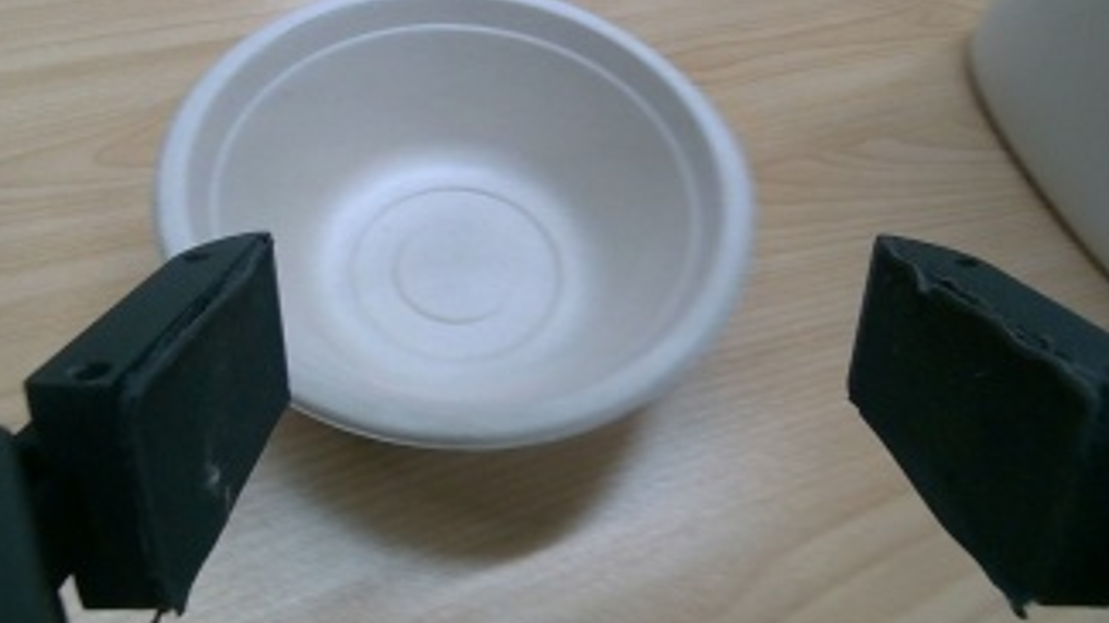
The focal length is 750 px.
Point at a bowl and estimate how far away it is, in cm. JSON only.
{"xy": [480, 162], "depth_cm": 22.8}
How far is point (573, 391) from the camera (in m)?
0.143
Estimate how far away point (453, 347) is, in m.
0.193
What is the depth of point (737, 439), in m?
0.189
